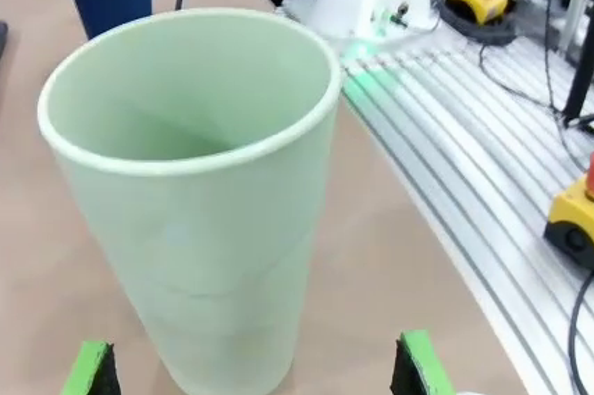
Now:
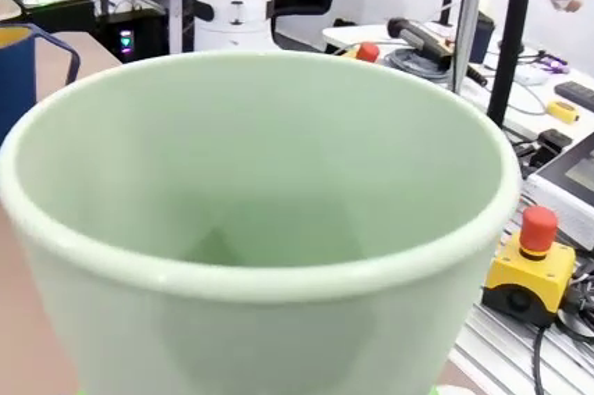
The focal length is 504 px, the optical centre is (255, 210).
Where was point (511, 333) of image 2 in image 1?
[563, 270]
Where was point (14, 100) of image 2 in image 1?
[130, 3]
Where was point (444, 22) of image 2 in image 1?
out of view
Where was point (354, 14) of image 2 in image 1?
out of view
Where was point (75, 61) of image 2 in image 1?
out of view
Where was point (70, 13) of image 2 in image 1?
out of view
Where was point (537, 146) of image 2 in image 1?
out of view
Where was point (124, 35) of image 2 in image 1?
out of view
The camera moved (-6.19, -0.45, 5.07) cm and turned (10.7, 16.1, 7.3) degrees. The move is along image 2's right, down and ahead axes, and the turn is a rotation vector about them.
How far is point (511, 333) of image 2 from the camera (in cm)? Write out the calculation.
In image 1: (563, 270)
Lens distortion: too large to triangulate
Depth by eye: about 44.0 cm
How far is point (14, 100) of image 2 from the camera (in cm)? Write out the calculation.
In image 1: (130, 3)
Lens distortion: too large to triangulate
Depth by eye: about 31.8 cm
